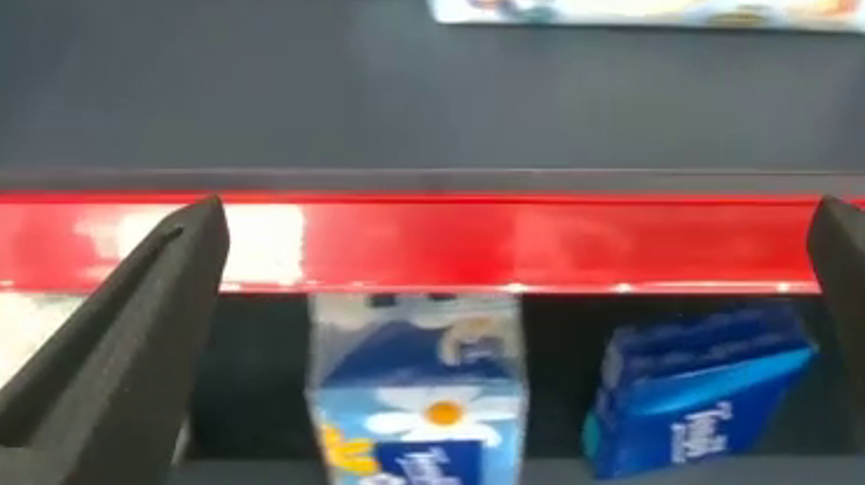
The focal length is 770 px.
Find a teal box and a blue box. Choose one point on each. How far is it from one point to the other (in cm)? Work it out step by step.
Teal box: at (418, 354), depth: about 48.2 cm
Blue box: at (699, 371), depth: about 52.9 cm
Difference across the image: about 19.3 cm
Depth difference = 52.9 - 48.2 = 4.7 cm
Distance = sqrt(difference across the image^2 + depth difference^2) = sqrt(19.3^2 + 4.7^2) = 19.9 cm
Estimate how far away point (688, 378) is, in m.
0.531
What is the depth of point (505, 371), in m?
0.476
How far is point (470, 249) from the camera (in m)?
0.284
